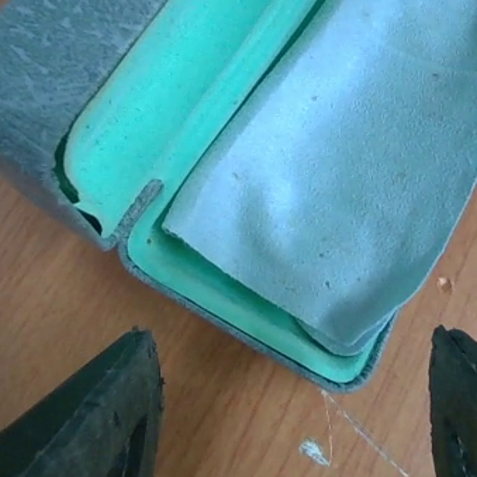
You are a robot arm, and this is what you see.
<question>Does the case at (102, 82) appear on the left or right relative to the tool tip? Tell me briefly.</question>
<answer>Left for the case at (102, 82).</answer>
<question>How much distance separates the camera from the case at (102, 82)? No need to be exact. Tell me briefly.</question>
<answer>Depth: 68 mm.</answer>
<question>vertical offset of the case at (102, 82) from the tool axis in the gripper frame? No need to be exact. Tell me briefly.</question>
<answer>Roughly 52 mm up.</answer>
